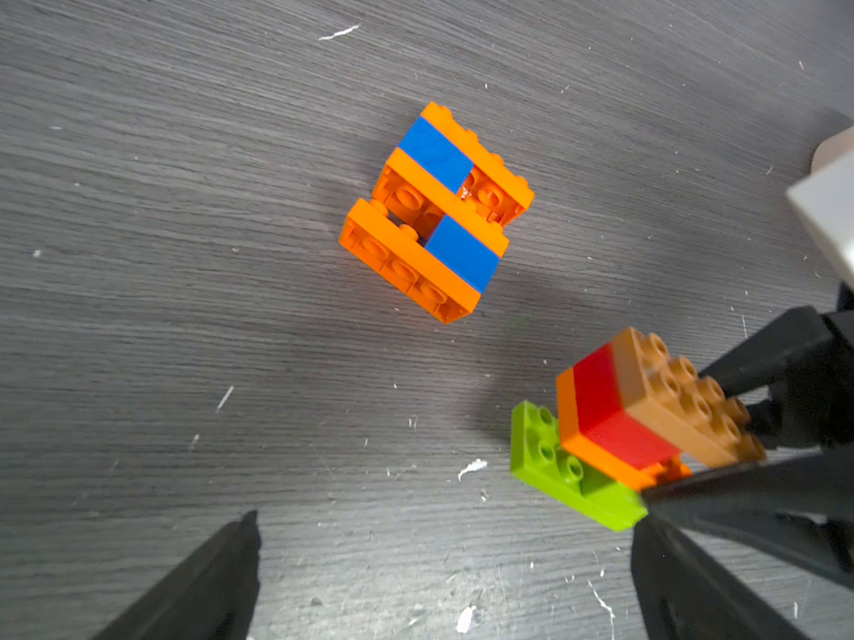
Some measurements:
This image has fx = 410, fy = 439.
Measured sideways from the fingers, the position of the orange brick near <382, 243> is 0.8 in left.
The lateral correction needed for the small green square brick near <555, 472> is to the right.
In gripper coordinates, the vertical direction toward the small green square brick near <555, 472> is down.
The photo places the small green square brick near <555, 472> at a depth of 6.4 in.
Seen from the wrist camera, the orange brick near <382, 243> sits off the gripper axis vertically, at 1.6 in up.
